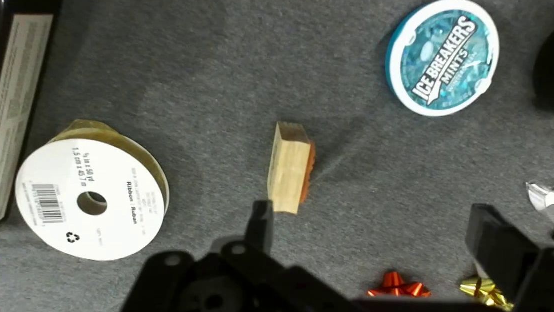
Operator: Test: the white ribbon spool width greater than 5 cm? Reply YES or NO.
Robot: YES
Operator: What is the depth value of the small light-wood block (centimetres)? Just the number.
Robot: 23.8
